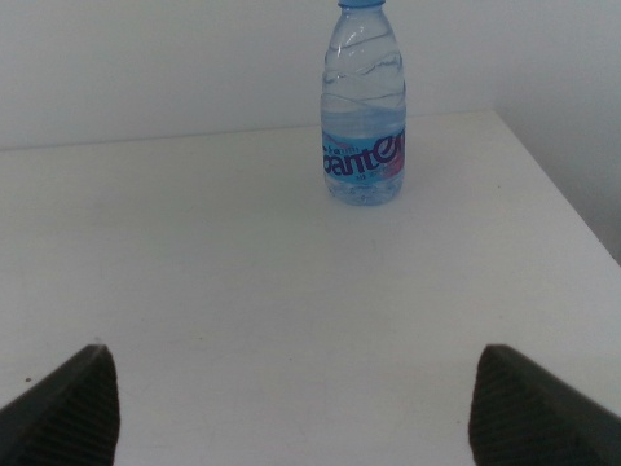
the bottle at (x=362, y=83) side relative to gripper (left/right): Right.
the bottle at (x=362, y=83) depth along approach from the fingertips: 13.1in.
